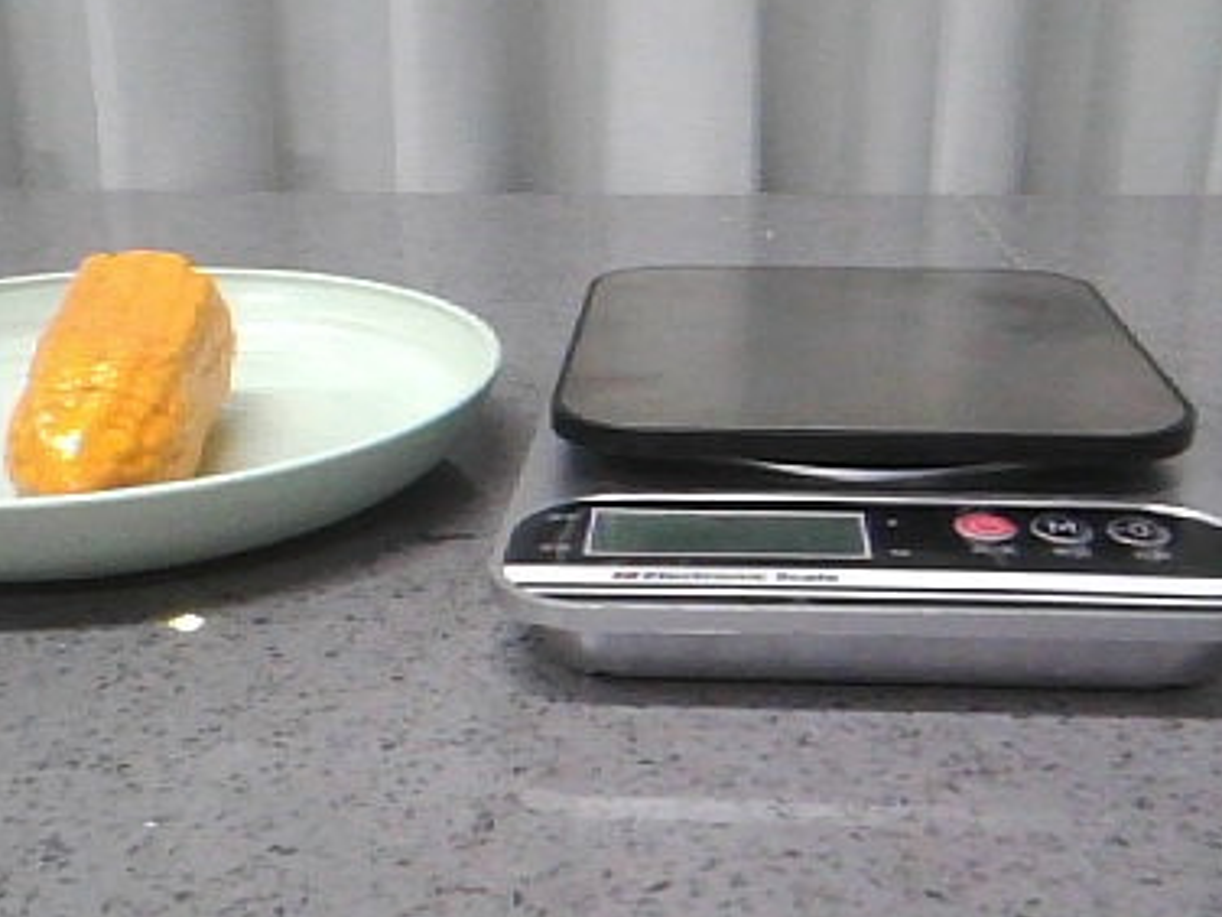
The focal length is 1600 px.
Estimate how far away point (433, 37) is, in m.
0.738
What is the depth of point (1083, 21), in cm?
79.1
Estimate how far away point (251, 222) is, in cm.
79.7
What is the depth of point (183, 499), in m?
0.313
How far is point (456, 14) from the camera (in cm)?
74.2
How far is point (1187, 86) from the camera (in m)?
0.800
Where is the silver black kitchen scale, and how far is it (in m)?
(859, 476), 0.331 m
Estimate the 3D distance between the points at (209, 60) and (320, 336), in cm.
36.3
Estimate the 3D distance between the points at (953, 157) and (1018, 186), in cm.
6.2
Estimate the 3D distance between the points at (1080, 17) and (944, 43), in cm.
9.1
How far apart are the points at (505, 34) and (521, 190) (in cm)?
7.6
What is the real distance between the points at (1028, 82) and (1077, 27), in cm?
3.8
